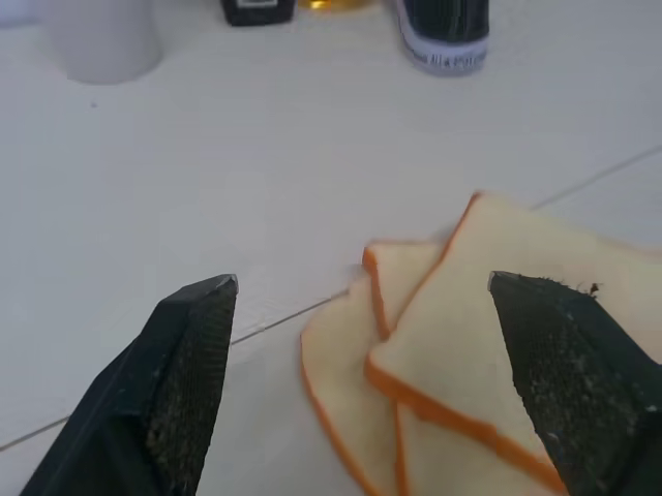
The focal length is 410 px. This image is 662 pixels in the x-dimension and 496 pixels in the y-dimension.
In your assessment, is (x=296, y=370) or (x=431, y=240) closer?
(x=296, y=370)

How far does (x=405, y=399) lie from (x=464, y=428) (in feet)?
0.071

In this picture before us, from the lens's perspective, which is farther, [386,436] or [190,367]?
[386,436]

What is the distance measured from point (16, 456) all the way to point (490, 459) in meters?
0.174

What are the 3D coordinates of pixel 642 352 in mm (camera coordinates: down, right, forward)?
(16, 49, 63)

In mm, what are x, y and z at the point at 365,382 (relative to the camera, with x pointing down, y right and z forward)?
(50, 14, 155)

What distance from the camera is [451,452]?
136 mm

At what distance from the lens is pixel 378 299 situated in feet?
0.583

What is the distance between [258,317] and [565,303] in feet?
0.463

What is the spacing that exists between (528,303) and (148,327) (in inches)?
2.95

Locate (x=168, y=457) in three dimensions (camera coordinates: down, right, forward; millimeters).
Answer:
(32, -25, 63)

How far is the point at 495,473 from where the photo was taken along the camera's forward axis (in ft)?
0.437

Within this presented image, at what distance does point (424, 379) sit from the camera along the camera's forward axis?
14.6 centimetres

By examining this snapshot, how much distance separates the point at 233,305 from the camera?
10.3 cm

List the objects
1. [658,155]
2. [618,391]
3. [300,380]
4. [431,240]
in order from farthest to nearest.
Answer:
[658,155], [431,240], [300,380], [618,391]

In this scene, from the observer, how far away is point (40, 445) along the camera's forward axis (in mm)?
156

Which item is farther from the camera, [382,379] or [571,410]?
[382,379]

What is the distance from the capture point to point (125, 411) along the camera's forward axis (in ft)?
0.187

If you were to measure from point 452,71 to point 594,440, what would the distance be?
343 millimetres

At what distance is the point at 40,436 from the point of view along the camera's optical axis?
15.8 cm

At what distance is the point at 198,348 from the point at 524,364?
0.066 m

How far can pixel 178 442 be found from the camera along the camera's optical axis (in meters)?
0.066

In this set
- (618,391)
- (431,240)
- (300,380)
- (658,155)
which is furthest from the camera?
(658,155)
